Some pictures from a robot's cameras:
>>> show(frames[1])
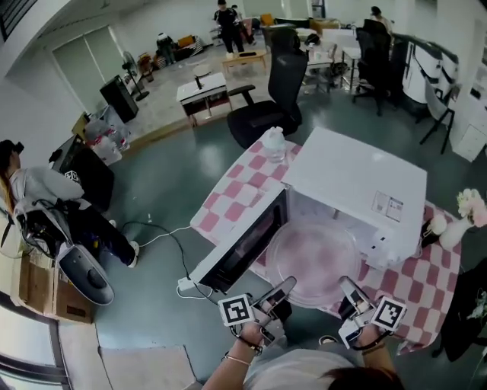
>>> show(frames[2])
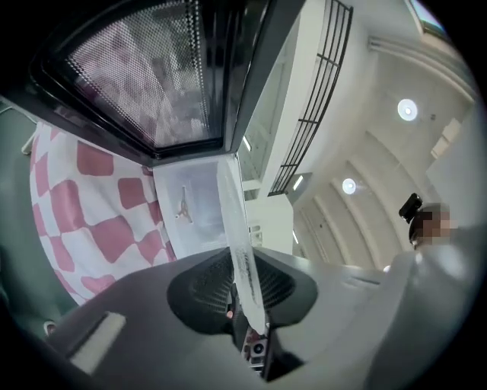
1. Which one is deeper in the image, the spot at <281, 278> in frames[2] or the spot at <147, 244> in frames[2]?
The spot at <147, 244> in frames[2]
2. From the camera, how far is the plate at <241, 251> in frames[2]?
10.0 cm
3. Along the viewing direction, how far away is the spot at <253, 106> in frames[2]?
13.1 cm
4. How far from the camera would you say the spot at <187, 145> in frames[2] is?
22.6 cm
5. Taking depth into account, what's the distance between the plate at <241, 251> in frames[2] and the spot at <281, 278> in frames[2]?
4.5 cm
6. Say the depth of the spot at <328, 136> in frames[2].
246.2 cm
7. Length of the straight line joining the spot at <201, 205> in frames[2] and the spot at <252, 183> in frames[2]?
330.3 cm
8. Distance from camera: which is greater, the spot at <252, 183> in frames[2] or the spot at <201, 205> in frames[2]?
The spot at <252, 183> in frames[2]
